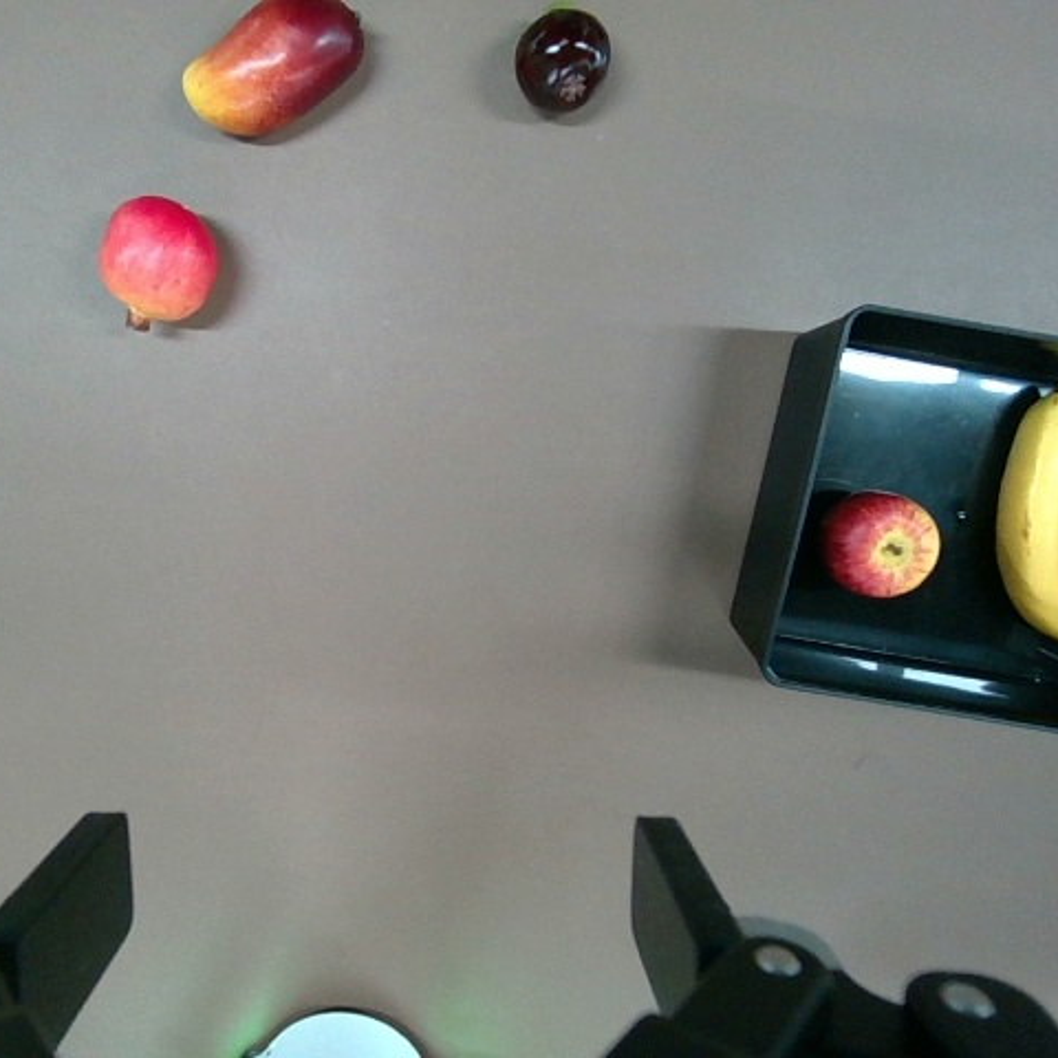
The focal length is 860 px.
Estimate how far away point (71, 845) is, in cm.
13.5
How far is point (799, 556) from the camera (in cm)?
63.2
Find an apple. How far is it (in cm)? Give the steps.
Pixel: (880, 547)
Endpoints: (821, 545), (940, 545)
Size in the image = 940 - 821 = 119 px
Real size ≈ 7.5 cm
Distance from the camera = focal length · real size / size in the image = 860 · 7.5 / 119 = 54.2 cm
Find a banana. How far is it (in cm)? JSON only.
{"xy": [1041, 519], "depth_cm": 57.9}
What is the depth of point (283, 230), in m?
0.603
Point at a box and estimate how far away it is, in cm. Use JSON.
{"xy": [776, 530], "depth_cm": 57.2}
